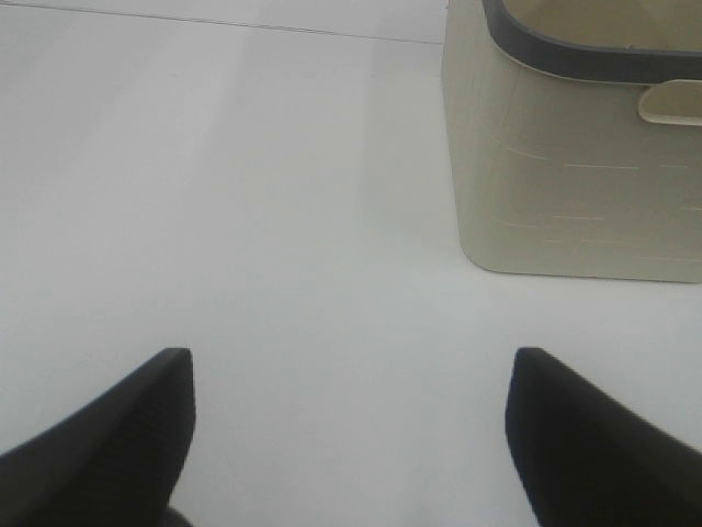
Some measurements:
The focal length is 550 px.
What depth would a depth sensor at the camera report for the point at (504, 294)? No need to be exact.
17 in

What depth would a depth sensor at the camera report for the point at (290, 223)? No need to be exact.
19 in

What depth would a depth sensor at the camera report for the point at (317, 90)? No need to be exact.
24 in

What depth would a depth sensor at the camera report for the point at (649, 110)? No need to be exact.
12 in

